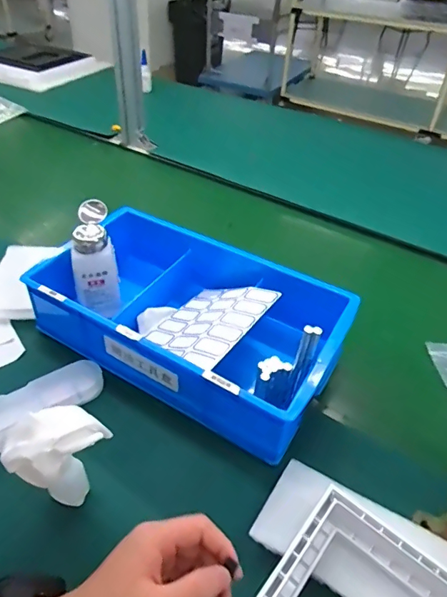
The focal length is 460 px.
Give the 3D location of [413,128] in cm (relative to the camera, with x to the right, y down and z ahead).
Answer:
(104.0, -93.4, 254.6)

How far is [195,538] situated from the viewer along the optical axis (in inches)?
14.11

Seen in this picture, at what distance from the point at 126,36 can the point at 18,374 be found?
2.144 feet

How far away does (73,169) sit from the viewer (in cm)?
100.8

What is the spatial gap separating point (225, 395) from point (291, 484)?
97 millimetres

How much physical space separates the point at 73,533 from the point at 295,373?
0.842 ft

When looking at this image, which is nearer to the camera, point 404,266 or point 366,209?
point 404,266

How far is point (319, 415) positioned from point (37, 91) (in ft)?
4.113

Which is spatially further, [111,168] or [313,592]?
[111,168]

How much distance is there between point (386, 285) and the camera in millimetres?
752

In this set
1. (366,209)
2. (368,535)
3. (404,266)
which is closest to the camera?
(368,535)

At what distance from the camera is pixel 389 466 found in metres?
0.543

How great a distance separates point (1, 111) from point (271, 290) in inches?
36.81

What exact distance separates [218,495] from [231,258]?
30.1cm

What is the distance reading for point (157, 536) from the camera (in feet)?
1.153

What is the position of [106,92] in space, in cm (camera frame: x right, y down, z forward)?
(-36.6, -64.3, 138.1)

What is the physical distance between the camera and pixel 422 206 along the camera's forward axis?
0.865m

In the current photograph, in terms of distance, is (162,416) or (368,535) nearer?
(368,535)

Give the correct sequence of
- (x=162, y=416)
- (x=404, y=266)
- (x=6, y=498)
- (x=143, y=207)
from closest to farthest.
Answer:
(x=6, y=498) → (x=162, y=416) → (x=404, y=266) → (x=143, y=207)

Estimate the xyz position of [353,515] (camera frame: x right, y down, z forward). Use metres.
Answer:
(0.102, 0.172, 0.384)

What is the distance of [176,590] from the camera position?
0.335 m

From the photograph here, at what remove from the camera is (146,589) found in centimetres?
33.1

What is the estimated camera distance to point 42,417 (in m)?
0.351
